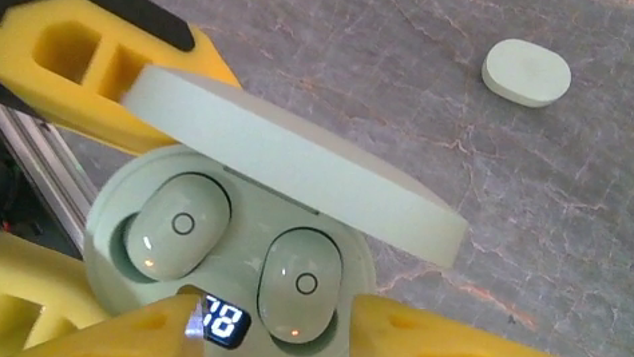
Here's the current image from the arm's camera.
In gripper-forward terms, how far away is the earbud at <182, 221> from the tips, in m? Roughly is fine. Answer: Estimated 0.01 meters.
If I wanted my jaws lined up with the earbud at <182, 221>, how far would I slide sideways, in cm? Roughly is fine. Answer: It's 2 centimeters to the left.
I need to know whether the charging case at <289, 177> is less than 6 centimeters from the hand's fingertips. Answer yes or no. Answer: Yes.
